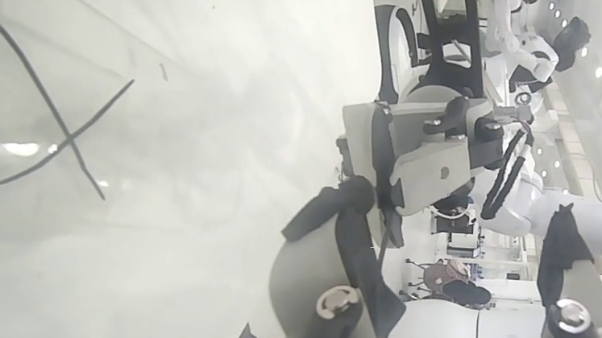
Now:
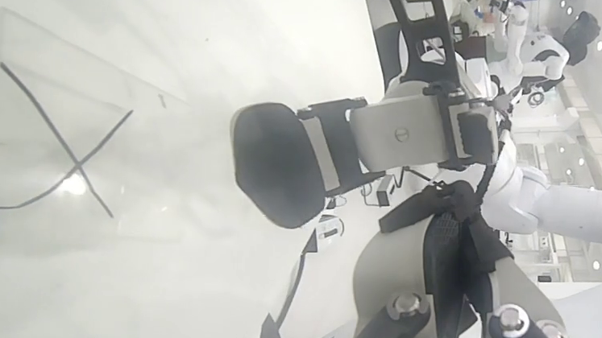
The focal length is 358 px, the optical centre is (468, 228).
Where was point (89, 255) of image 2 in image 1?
[75, 243]
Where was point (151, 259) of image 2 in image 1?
[141, 248]
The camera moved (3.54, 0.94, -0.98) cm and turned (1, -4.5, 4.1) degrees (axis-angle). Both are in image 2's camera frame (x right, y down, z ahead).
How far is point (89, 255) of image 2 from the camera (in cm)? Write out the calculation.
Match in image 1: (75, 243)
Lens distortion: small
With the camera's turn undone = (75, 243) rotated by (-1, 4.5, -4.1) degrees = (134, 273)
Parallax in x = 134 - 89 = 45 px
Pixels from centre = 134 - 468 = -334 px
Depth = (focal length * move right - pixels from centre * move ahead) / parallax = (358 * 3.54 - (-334) * (-0.98)) / 45 = (1267.32 - 327.32) / 45 = 940 / 45 = 20.9 cm
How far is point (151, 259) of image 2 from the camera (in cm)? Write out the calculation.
Match in image 1: (141, 248)
Lens distortion: small
With the camera's turn undone = (141, 248) rotated by (-1, 4.5, -4.1) degrees = (191, 274)
Parallax in x = 191 - 151 = 40 px
Pixels from centre = 191 - 468 = -277 px
Depth = (focal length * move right - pixels from centre * move ahead) / parallax = (358 * 3.54 - (-277) * (-0.98)) / 40 = (1267.32 - 271.46) / 40 = 995.86 / 40 = 24.9 cm
